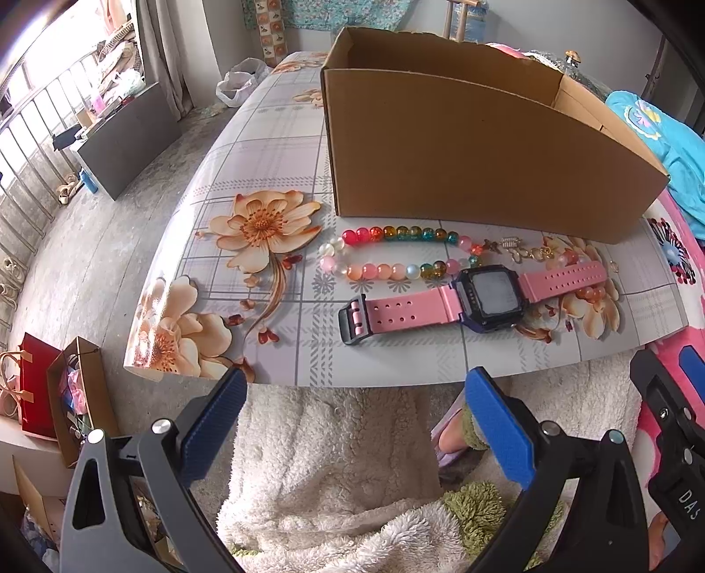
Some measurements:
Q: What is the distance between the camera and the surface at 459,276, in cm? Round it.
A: 16 cm
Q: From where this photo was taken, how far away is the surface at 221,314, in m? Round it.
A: 0.16 m
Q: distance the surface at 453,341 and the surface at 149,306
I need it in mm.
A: 215 mm
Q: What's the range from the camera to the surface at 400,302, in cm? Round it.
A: 15 cm
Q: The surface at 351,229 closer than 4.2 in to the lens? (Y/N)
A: N
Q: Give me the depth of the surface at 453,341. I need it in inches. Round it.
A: 6 in
